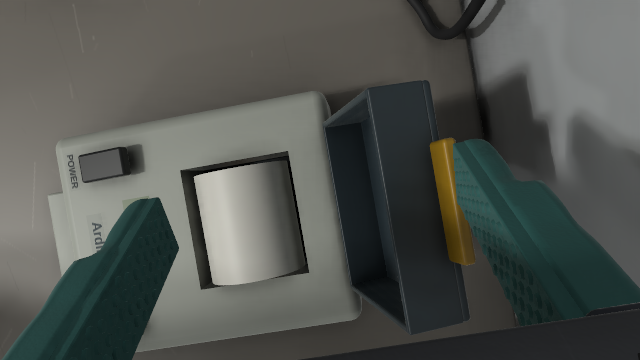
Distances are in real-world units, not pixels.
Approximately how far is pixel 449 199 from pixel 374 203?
0.316 feet

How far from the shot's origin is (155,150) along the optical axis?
0.277 m

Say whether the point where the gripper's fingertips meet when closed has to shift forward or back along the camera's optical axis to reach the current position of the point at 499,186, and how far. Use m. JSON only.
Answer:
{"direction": "back", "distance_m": 0.036}

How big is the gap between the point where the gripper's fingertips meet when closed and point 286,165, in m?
0.132

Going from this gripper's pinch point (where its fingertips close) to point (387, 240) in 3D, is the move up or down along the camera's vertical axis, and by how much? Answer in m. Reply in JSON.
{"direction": "down", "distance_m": 0.025}

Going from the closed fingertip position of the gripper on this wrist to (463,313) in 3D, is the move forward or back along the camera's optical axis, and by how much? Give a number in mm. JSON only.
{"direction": "forward", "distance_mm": 27}

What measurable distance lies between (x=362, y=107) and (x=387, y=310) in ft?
0.276

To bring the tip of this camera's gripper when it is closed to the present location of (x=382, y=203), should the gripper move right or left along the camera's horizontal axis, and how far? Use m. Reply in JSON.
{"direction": "right", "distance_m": 0.035}

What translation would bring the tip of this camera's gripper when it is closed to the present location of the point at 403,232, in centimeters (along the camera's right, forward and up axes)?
(3.3, 2.4, -1.3)

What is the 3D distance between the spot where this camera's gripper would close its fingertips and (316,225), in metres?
0.119

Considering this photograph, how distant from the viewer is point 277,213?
267 mm

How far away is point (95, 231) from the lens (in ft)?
0.921

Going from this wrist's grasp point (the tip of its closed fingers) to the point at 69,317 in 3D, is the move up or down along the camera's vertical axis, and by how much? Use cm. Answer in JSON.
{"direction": "down", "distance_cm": 2.3}

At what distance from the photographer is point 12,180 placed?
13.37 inches

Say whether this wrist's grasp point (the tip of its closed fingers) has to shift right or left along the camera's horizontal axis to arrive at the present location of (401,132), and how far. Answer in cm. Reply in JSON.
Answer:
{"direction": "right", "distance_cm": 3.3}

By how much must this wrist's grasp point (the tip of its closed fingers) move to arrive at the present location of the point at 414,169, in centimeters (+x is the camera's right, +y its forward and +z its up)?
(3.7, 2.5, 0.9)

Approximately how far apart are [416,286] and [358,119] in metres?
0.101

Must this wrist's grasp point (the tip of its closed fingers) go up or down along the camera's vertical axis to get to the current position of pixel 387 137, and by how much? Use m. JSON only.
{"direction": "up", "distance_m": 0.021}

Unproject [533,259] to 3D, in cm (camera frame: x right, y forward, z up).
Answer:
(4.0, 9.3, -1.5)

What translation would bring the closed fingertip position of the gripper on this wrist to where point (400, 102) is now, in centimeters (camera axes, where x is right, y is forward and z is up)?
(3.2, 2.5, 3.3)
